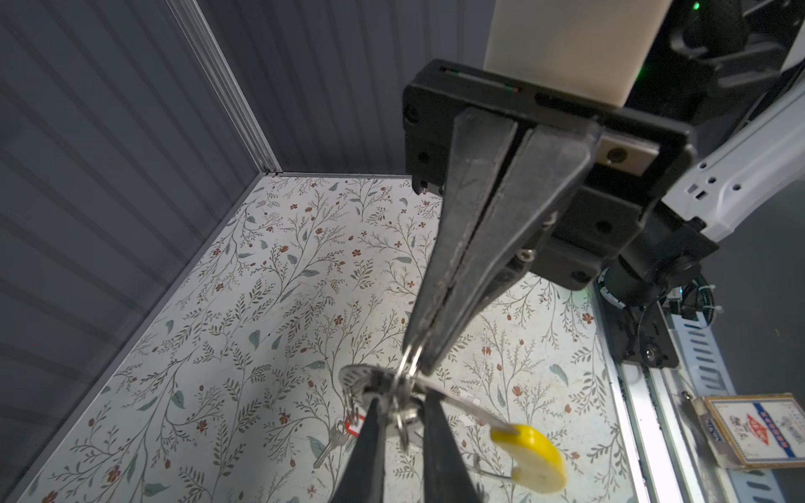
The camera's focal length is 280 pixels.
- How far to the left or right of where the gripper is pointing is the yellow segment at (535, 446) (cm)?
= 4.4 to the right
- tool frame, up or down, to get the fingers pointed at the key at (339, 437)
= down
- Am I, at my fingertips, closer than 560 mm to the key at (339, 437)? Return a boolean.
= true
